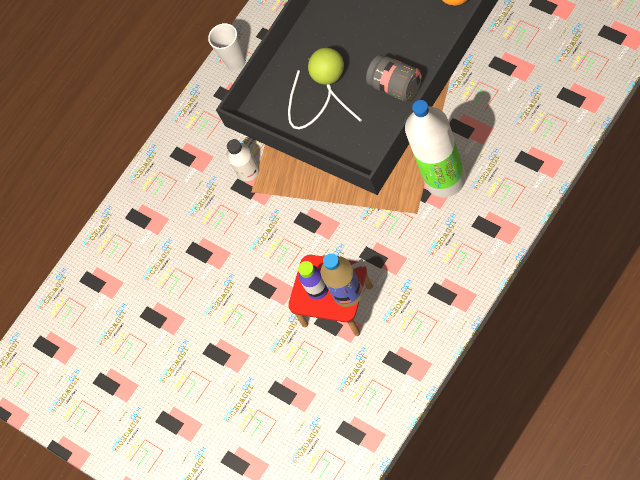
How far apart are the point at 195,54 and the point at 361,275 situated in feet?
4.578

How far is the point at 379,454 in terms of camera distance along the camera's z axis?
3325 mm

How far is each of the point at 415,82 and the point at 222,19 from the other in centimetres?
114.1

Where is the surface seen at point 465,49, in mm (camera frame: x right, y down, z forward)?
(316, -414, 3660)

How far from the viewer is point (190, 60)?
4.586 meters

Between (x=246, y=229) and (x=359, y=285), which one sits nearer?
(x=359, y=285)

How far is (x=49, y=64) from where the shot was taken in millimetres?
4688

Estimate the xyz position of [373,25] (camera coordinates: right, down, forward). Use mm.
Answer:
(119, -477, 3749)

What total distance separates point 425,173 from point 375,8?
503 millimetres

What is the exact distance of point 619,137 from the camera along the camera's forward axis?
165.23 inches

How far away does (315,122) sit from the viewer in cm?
367.7

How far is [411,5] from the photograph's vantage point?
3749 millimetres

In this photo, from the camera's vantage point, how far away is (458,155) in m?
3.449

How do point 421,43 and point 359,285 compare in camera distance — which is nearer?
point 359,285

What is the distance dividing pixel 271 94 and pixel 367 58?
0.227 m

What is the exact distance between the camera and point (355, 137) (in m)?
3.638

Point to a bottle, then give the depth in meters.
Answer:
[312, 280], 3.320 meters
